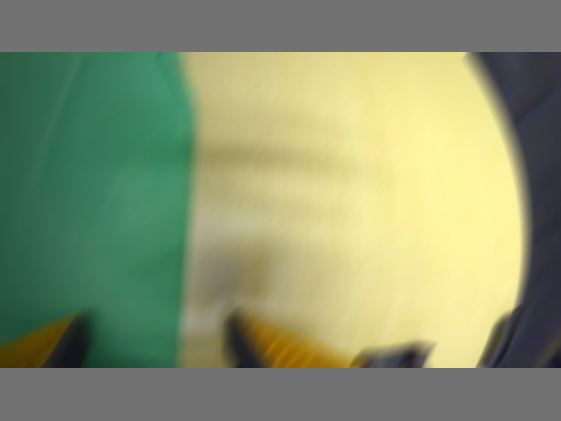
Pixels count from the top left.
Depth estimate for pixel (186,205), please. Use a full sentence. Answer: The camera depth at pixel (186,205) is 16.1 cm.
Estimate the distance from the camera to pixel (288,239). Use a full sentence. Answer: The range from the camera to pixel (288,239) is 17.1 cm.
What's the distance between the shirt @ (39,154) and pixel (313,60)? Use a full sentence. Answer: The distance of the shirt @ (39,154) from pixel (313,60) is about 21.6 cm.
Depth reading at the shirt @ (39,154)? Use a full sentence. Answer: From where the picture was taken, the shirt @ (39,154) is about 14.1 cm away.
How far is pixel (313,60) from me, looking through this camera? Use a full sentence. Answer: Looking through the camera, pixel (313,60) is about 21.5 cm away.
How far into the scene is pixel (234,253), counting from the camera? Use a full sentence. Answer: The z-distance from the camera to pixel (234,253) is 16.1 cm.
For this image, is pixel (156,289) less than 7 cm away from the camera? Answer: No.
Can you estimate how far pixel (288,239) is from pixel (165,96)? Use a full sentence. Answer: The Euclidean distance from pixel (165,96) to pixel (288,239) measures 12.5 cm.
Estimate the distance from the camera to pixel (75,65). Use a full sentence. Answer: Looking through the camera, pixel (75,65) is about 16.0 cm away.
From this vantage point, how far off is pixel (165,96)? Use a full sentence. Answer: Looking through the camera, pixel (165,96) is about 17.2 cm away.
